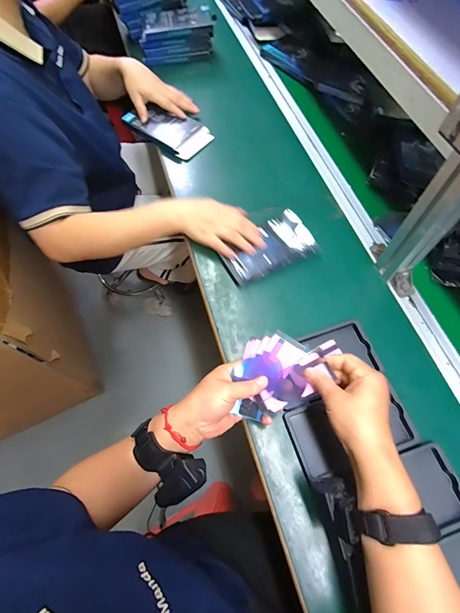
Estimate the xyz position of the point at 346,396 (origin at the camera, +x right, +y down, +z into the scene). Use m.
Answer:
(0.124, 0.097, 0.327)

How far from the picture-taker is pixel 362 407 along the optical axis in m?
0.312

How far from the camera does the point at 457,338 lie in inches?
19.14

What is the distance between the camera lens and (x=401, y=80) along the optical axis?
427 millimetres

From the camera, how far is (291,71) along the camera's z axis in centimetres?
75.1

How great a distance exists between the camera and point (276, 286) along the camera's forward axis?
1.674 ft

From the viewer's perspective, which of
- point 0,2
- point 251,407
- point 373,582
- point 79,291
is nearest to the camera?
point 373,582

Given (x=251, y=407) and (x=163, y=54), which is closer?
(x=251, y=407)

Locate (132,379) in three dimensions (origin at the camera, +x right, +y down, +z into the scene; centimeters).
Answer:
(-38.2, 29.0, 121.2)

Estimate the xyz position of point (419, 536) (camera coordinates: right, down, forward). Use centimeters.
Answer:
(16.8, 20.4, 26.8)

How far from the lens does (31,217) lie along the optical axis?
0.514 m

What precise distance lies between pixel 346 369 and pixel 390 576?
0.189 metres

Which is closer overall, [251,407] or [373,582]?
[373,582]

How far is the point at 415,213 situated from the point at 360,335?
0.607 ft

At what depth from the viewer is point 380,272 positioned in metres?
0.518

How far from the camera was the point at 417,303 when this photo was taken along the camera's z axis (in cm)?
49.7

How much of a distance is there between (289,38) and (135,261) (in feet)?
2.284

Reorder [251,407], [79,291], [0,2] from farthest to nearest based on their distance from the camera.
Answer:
[79,291] > [0,2] > [251,407]

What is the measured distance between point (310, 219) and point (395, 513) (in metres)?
0.491

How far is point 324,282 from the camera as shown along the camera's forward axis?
508 millimetres

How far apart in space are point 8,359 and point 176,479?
2.709ft

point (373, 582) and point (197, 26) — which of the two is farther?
point (197, 26)

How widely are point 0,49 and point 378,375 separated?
0.694 meters
